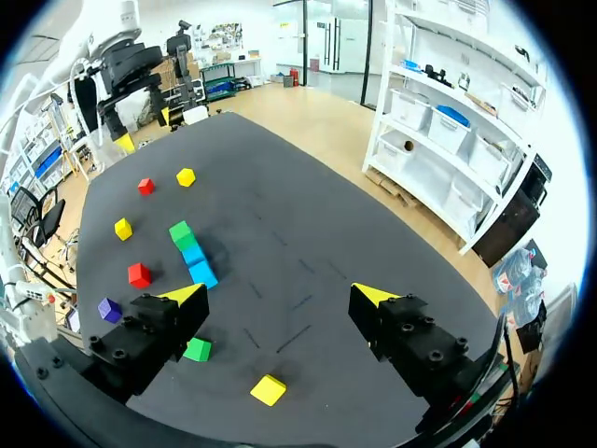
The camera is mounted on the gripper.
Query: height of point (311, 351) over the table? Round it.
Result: 0.00 meters
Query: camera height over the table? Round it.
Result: 0.28 meters
